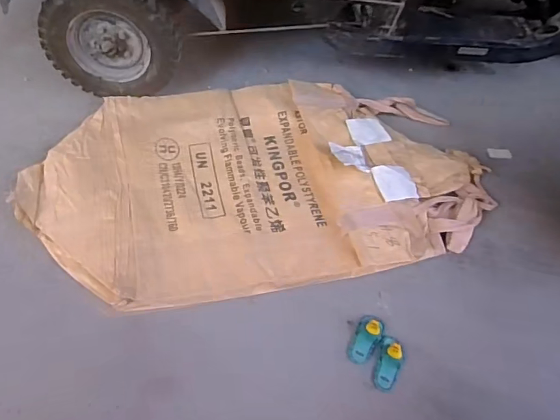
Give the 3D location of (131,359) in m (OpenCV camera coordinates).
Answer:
(-0.468, 0.470, 1.312)

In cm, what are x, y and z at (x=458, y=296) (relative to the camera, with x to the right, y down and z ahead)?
(64.7, 32.0, 172.4)

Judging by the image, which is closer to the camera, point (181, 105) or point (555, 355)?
point (555, 355)

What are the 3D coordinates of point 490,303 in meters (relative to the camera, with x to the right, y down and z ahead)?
(0.756, 0.347, 1.729)

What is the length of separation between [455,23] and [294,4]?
71.6 cm

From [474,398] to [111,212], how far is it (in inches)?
54.90

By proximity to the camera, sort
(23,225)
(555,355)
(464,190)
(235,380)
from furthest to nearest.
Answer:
(464,190), (555,355), (23,225), (235,380)

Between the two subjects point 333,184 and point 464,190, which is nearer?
point 333,184

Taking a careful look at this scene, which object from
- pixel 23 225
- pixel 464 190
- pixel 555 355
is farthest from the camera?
pixel 464 190

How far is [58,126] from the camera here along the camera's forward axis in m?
2.067

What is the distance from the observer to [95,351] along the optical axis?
4.375 feet

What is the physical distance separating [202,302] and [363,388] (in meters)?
0.575

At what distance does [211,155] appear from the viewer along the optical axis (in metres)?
1.828

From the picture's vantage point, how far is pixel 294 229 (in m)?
1.670

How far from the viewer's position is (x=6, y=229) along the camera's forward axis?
4.874ft

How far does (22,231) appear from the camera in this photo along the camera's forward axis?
1492 mm

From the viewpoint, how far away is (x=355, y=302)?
1.544 m

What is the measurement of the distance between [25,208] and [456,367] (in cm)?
161.4

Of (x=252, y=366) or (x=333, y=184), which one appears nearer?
(x=252, y=366)

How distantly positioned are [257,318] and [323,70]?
125.2cm

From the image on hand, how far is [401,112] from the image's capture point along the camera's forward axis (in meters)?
2.113

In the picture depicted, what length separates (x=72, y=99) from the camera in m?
2.098

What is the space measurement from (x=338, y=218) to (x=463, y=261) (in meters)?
0.514
